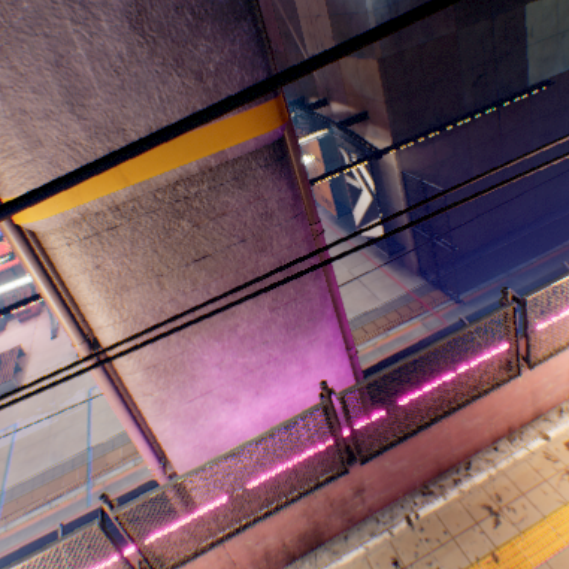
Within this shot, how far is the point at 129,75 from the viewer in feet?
15.2

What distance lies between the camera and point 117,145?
4.90 meters

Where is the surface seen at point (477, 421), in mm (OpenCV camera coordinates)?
(2524, 1749, 6560)

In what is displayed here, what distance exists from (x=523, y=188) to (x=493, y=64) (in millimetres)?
5727

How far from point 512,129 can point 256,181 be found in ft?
54.7

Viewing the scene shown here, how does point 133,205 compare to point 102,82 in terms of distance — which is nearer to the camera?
point 102,82

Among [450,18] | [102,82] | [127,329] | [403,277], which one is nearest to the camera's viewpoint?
[102,82]

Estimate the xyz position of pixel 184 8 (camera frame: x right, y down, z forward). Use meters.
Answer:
(-1.01, -2.79, 4.49)

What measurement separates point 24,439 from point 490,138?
21356mm

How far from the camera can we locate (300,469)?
5.70 m

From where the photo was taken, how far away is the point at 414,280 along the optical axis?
65.8 ft

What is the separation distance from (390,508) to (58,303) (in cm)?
496

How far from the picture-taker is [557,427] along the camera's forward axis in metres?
6.85

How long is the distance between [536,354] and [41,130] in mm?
6628

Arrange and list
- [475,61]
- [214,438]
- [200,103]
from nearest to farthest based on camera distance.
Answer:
[200,103] → [214,438] → [475,61]

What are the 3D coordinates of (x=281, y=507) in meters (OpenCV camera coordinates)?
(-0.03, 2.49, 5.84)

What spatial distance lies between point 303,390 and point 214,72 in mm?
4790

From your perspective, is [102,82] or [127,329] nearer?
[102,82]

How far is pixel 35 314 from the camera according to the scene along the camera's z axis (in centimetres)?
2656

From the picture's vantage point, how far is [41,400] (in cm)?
2056

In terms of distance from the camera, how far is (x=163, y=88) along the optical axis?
479 cm

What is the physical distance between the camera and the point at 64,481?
16807mm

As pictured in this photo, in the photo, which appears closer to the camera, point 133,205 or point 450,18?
point 133,205
